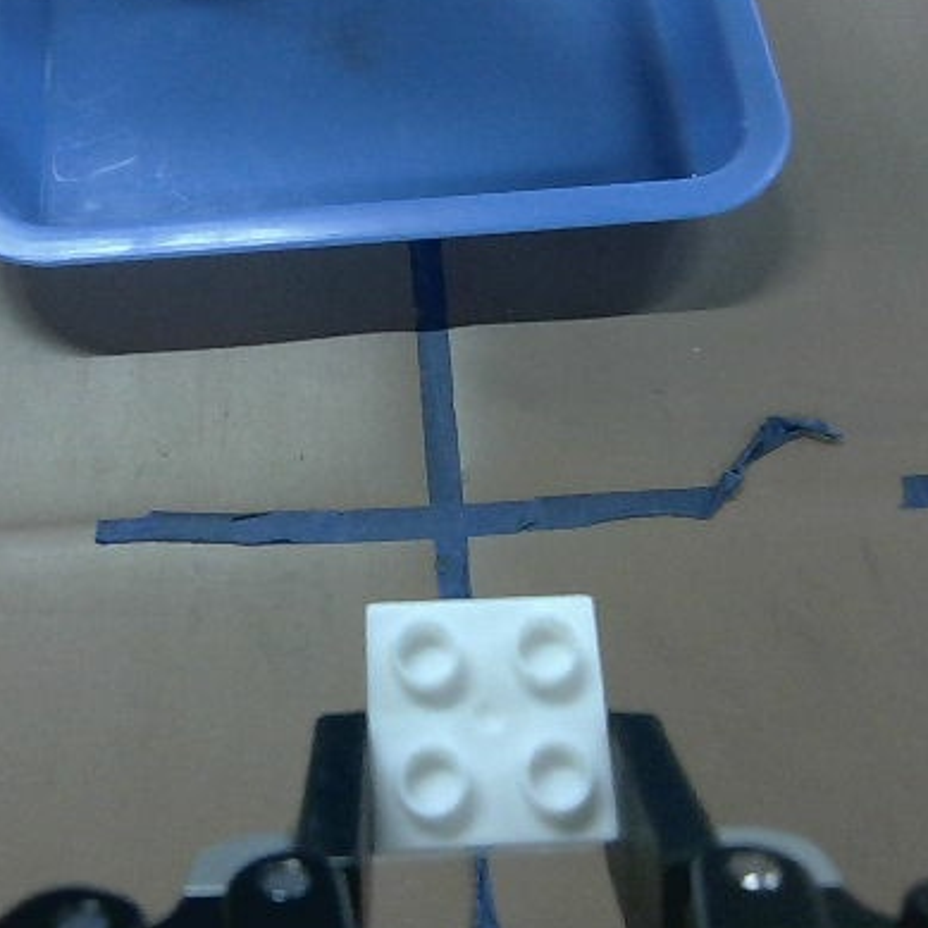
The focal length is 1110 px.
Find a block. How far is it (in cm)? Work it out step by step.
Position in the image: (487, 707)
Edge pixels: (486, 599), (495, 844)
Size in pixels = √((495 − 486)² + (844 − 599)²) = 245 px
Real size ≈ 3.1 cm
Depth = focal length × real size ÷ size in pixels = 1110 × 3.1 ÷ 245 = 14.0 cm
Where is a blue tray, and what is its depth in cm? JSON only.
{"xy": [504, 39], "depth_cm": 39.9}
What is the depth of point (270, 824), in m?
0.29
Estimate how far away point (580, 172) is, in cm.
37.4
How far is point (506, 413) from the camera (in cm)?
33.7
